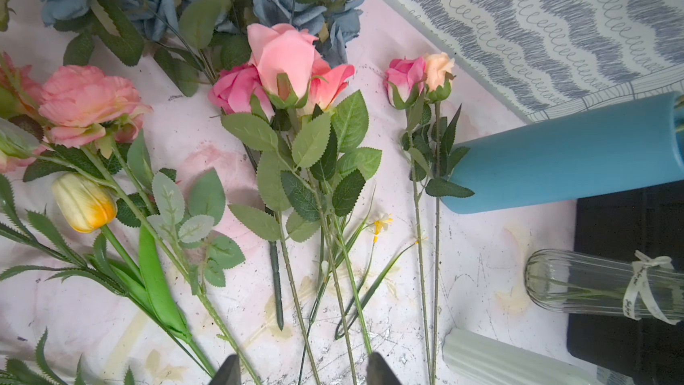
**Question:** fingers -> the yellow tulip at pixel [87, 206]: lateral, vertical, depth? Reply in plain English.
**Answer:** Roughly 16.1 centimetres left, 0.3 centimetres up and 12.1 centimetres forward.

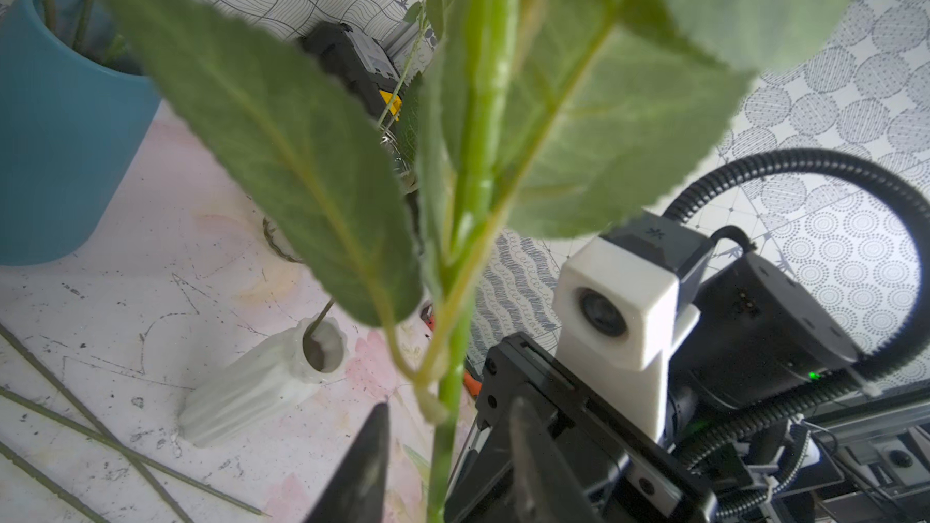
**Question:** fingers -> the blue vase at pixel [57, 115]: lateral, vertical, depth? Reply in plain English.
**Answer:** Roughly 23.7 centimetres left, 4.9 centimetres up and 15.2 centimetres forward.

